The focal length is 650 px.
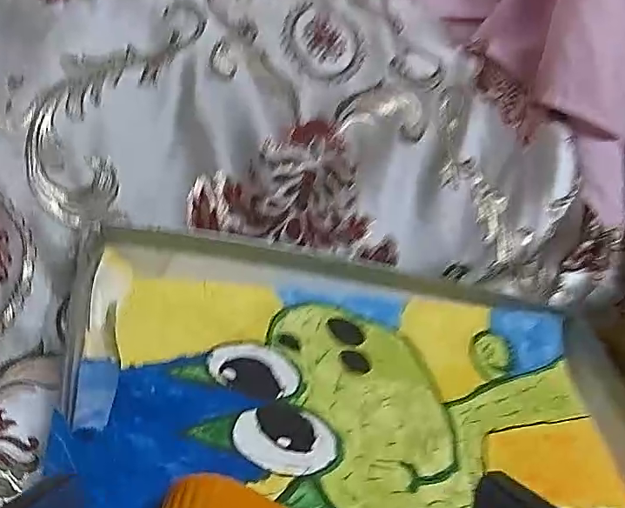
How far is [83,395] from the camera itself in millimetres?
259

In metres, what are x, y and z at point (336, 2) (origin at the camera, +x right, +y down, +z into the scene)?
(0.021, -0.202, 0.494)

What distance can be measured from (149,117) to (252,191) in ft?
0.262

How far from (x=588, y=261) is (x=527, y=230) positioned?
9.3 centimetres

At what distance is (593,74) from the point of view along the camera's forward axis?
23.27 inches

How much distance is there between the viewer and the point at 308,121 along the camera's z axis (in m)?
0.430

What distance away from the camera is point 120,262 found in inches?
13.81

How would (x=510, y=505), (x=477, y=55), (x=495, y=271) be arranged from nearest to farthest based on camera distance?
(x=510, y=505) → (x=495, y=271) → (x=477, y=55)

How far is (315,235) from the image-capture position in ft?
1.402

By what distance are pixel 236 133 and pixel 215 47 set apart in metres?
0.062

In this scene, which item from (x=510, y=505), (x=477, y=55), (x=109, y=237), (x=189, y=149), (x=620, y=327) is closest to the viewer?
(x=510, y=505)

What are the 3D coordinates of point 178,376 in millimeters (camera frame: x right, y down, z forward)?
(-68, 62, 323)

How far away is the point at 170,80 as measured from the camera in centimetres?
39.0

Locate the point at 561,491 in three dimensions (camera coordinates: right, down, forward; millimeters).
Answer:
(152, 139, 352)

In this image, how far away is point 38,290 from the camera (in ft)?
1.038

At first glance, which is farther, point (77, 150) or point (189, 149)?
point (189, 149)

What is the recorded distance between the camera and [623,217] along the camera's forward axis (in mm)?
610

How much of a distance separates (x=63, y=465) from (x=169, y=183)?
0.664 feet

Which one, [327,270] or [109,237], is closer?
[109,237]

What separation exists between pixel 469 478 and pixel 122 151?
273mm

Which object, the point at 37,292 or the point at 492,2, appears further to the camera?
the point at 492,2

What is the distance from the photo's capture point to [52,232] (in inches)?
13.13

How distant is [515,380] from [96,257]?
279 millimetres
